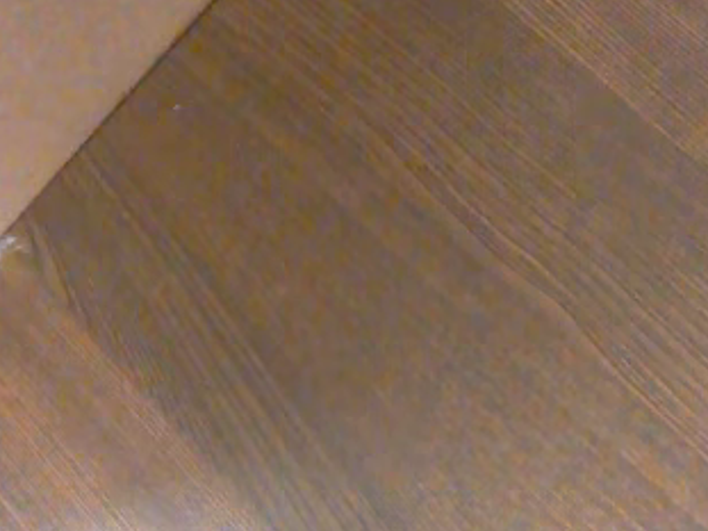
> How far from the camera would you say the surface at (x=162, y=381) is? Roughly is fine. Tell me briefly.
Maybe 40 centimetres.
> Order the surface at (x=247, y=194) and the surface at (x=563, y=475) by distance to the camera: which is closest? Answer in a sentence.
The surface at (x=563, y=475) is closer.
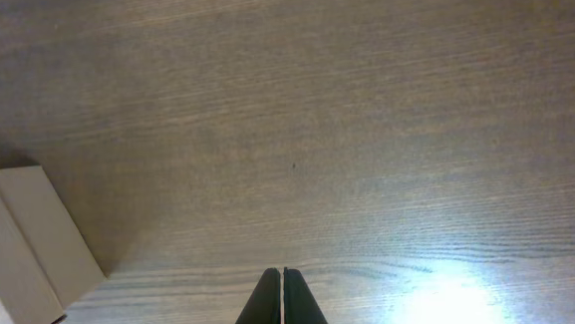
> How far from the camera would you say the surface at (x=92, y=62) is? Roughly is fine. Tell me briefly.
Maybe 31 centimetres.
> Order the surface at (x=11, y=290) and the surface at (x=508, y=16) by distance to the camera: which is closest? Answer in a sentence.
The surface at (x=11, y=290) is closer.
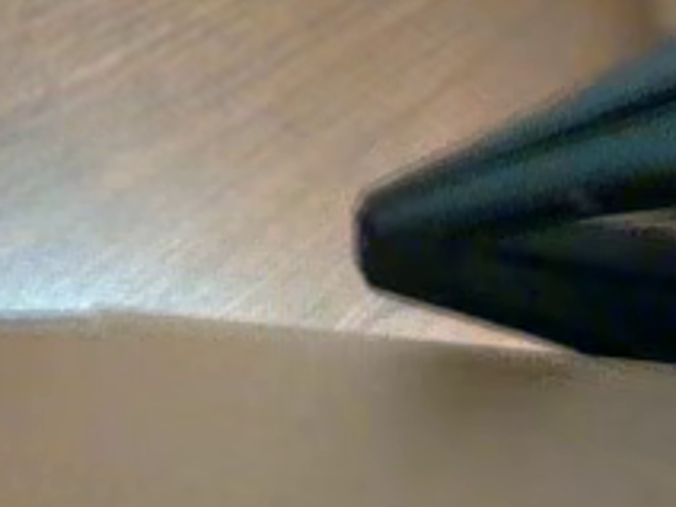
> How far from the camera would you say the surface at (x=530, y=11) is? Roughly is fine. Tell me briefly.
Maybe 68 centimetres.
> Order the surface at (x=164, y=476) and the surface at (x=148, y=212) by distance to the camera: which is closest? Answer in a sentence.
The surface at (x=164, y=476) is closer.
